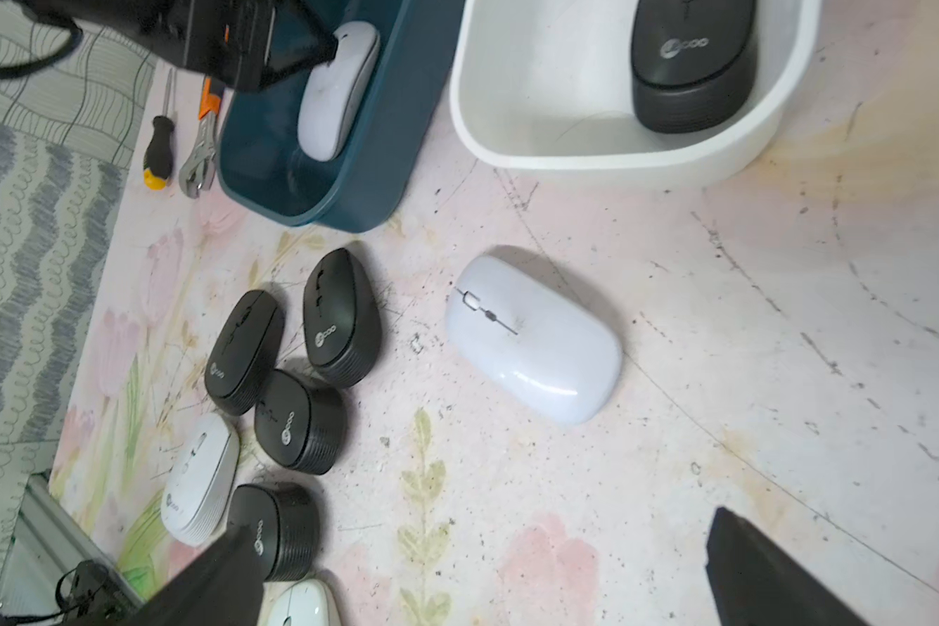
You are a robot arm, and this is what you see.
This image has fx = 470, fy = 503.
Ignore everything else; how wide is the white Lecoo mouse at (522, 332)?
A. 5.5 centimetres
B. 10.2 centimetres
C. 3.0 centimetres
A
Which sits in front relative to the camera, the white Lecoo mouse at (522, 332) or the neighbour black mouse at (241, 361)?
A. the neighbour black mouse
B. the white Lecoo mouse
B
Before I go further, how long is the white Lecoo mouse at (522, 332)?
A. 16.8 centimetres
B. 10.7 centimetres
B
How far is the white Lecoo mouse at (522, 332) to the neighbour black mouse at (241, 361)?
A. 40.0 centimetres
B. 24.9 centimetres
B
